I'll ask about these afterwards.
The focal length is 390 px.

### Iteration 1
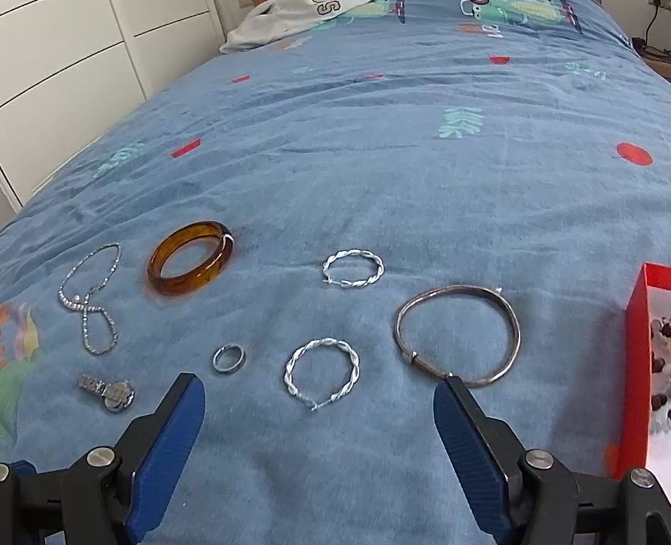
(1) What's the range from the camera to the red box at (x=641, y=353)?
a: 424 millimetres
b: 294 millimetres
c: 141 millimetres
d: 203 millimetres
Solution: c
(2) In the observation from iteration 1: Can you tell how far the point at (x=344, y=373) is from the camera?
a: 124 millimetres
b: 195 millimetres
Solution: b
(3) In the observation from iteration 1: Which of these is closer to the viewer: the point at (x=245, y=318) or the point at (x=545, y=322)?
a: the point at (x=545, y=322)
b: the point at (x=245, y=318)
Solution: a

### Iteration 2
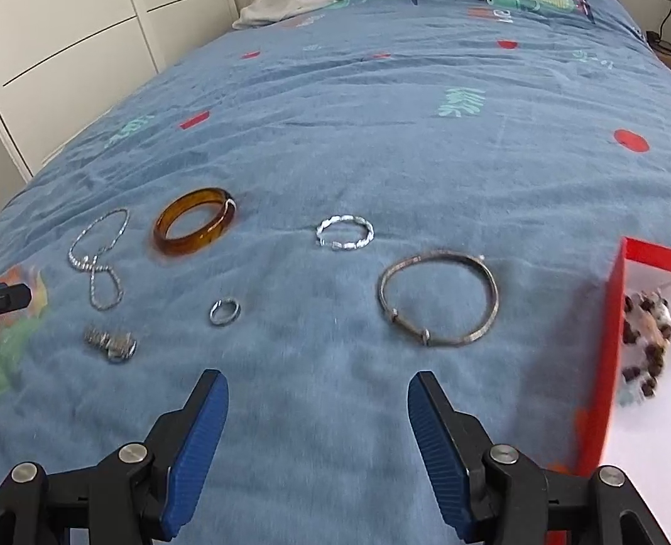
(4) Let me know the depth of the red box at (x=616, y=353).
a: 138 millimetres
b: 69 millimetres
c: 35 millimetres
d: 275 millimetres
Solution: a
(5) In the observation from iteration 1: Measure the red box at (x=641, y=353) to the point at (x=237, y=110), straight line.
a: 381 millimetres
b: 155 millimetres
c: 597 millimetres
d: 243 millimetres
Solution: c
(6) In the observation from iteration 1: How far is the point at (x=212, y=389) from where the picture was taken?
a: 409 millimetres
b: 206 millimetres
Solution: b
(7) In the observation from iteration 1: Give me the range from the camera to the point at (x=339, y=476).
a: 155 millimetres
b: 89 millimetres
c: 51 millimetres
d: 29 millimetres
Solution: a
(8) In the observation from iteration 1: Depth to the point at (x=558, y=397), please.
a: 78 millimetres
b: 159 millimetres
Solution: b
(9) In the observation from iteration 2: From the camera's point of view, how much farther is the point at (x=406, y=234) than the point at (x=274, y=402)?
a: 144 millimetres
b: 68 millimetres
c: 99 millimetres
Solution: b
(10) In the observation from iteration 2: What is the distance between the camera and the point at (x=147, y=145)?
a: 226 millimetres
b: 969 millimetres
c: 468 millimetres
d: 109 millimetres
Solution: c
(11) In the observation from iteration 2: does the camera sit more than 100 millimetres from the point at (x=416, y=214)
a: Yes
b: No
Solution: a
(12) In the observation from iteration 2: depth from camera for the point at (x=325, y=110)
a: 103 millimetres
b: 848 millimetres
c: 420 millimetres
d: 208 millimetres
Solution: c
